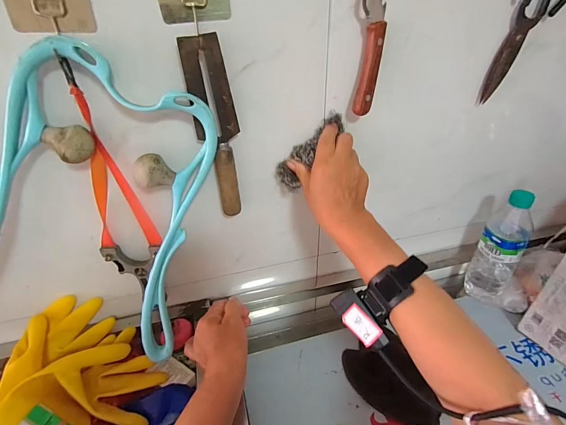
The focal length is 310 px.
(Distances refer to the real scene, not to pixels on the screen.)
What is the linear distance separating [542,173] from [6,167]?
0.956m

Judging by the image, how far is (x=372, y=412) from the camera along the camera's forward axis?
1.403 feet

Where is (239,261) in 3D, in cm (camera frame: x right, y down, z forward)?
(-6.7, 7.6, 47.4)

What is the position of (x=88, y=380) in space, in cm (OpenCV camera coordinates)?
(-25.7, 22.1, 40.4)

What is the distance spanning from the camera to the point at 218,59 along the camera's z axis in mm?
313

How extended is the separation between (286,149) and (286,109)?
50 mm

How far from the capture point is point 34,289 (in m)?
0.408

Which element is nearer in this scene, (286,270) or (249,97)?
(249,97)

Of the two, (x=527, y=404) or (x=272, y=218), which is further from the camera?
(x=272, y=218)

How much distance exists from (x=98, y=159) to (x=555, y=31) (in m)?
0.808

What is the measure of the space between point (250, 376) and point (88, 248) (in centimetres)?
30.5

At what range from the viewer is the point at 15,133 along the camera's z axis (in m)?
0.293

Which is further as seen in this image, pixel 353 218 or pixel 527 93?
pixel 527 93

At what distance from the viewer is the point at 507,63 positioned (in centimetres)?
41.3

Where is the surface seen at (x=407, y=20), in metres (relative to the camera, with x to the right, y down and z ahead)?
(0.148, -0.228, 0.364)

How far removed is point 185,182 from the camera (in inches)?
14.01

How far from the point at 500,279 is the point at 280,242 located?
42.7 cm

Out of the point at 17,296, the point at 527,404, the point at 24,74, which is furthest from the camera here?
the point at 17,296

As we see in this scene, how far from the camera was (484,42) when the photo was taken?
40.0 centimetres

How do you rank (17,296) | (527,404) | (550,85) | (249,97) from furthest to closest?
(550,85) > (17,296) > (249,97) > (527,404)

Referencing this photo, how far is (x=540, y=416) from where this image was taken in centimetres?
22.9

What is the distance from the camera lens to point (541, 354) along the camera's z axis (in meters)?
0.488

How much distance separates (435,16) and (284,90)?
203mm
